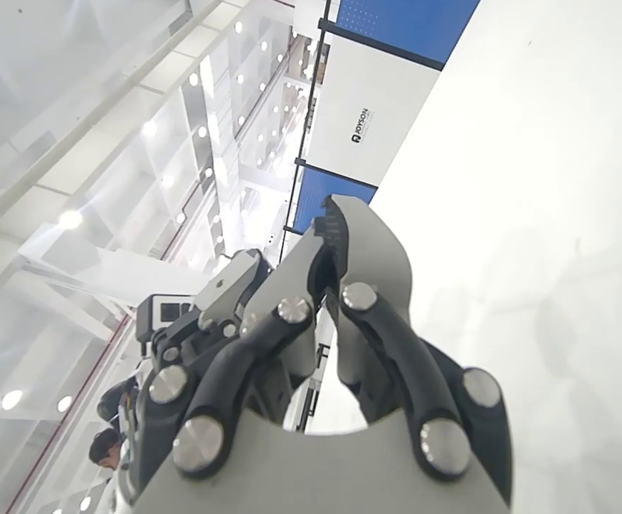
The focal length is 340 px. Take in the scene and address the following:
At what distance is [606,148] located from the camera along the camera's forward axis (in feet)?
0.403

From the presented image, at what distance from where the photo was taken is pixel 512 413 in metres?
0.139

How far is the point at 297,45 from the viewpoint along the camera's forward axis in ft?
22.898

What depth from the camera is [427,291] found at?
26.8cm

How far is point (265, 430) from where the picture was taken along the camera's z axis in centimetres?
6.9

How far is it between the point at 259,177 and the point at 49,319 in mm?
4342

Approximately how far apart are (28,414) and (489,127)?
277.00 inches

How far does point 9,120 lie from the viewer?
3878 millimetres

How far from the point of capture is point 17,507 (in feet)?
17.270

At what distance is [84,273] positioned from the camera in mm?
4709

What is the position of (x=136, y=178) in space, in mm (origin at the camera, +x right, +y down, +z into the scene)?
(-2887, -1353, 5483)

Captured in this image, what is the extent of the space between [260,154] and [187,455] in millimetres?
7461

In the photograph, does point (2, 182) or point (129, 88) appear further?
point (129, 88)

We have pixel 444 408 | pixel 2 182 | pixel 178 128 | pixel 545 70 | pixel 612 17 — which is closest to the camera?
pixel 444 408

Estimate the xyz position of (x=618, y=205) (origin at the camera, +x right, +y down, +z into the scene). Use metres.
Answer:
(0.117, -0.020, 0.112)

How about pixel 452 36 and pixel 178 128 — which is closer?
pixel 452 36

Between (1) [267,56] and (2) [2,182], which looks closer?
(2) [2,182]

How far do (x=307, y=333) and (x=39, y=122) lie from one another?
18.579 ft

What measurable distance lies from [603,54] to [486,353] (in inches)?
6.23

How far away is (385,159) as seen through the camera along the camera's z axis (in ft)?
9.395

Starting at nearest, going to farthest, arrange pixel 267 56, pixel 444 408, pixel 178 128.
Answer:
pixel 444 408
pixel 178 128
pixel 267 56

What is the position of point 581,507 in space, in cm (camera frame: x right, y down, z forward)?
(8.4, 7.7, 10.1)

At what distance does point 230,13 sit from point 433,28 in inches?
191.09
